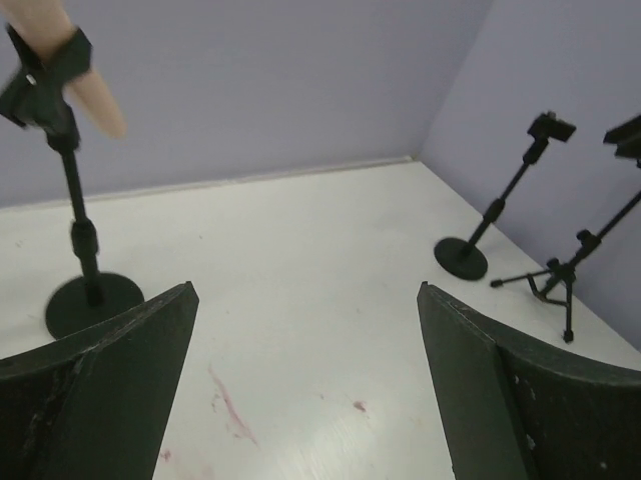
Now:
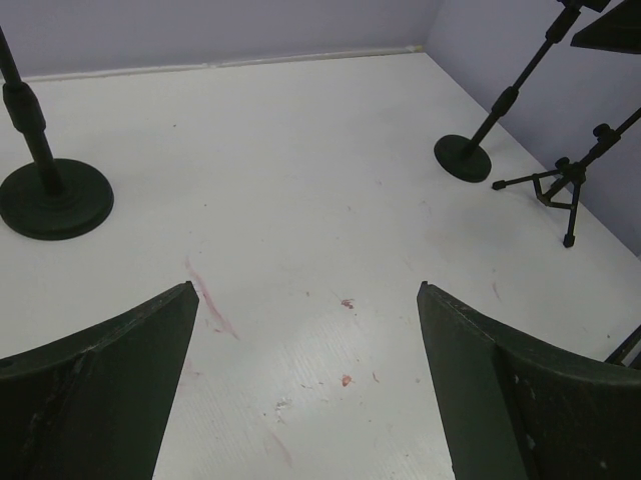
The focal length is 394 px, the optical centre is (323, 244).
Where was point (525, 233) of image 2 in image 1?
[525, 330]
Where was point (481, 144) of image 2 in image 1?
[477, 245]
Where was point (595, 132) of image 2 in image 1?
[579, 237]
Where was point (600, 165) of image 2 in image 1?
[589, 262]
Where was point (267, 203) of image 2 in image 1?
[283, 308]
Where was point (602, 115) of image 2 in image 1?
[585, 221]
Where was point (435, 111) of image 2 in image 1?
[432, 215]
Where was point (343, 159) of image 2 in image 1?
[350, 264]
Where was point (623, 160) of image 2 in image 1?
[610, 258]
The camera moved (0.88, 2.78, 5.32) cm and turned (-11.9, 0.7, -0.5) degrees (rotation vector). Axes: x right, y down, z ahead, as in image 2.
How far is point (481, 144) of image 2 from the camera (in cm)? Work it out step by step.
In image 1: (477, 245)
Lens distortion: small
Corrected for the turn = (477, 245) rotated by (11.9, -0.7, 0.5) degrees = (475, 164)
Disparity in y = 164 - 144 = 20 px
Pixels from centre = 164 - 244 = -80 px
Depth = (focal length * move down - pixels from centre * move ahead) / disparity = (394 * 2.78 - (-80) * 5.32) / 20 = (1095.32 - (-425.6)) / 20 = 1520.92 / 20 = 76.0 cm
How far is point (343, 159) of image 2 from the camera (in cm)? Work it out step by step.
In image 1: (350, 264)
Lens distortion: small
Corrected for the turn = (350, 264) rotated by (11.9, -0.7, 0.5) degrees = (346, 182)
Disparity in y = 182 - 159 = 23 px
Pixels from centre = 182 - 244 = -62 px
Depth = (focal length * move down - pixels from centre * move ahead) / disparity = (394 * 2.78 - (-62) * 5.32) / 23 = (1095.32 - (-329.84)) / 23 = 1425.16 / 23 = 62.0 cm
